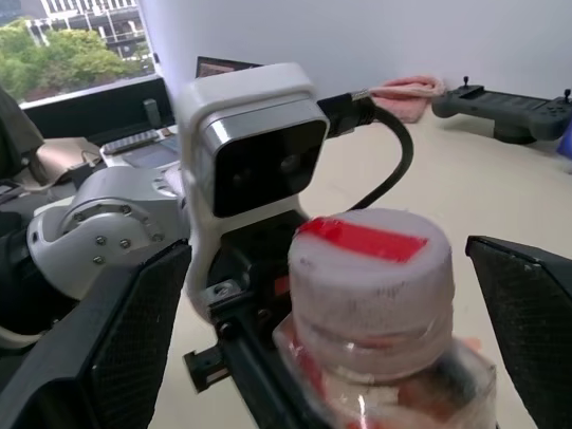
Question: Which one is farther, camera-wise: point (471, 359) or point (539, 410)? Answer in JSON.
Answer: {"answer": "point (471, 359)"}

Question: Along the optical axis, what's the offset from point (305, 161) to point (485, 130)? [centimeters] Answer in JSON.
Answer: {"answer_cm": 53.8}

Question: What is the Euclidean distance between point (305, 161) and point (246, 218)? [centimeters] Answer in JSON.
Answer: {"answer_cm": 3.4}

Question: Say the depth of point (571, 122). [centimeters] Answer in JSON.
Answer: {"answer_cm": 50.7}

